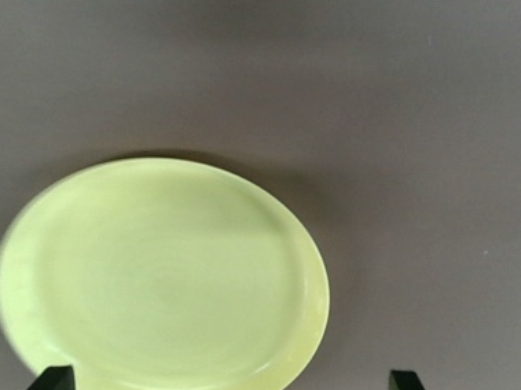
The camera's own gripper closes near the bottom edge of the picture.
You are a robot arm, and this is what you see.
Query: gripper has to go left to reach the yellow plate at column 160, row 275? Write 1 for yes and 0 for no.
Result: 1
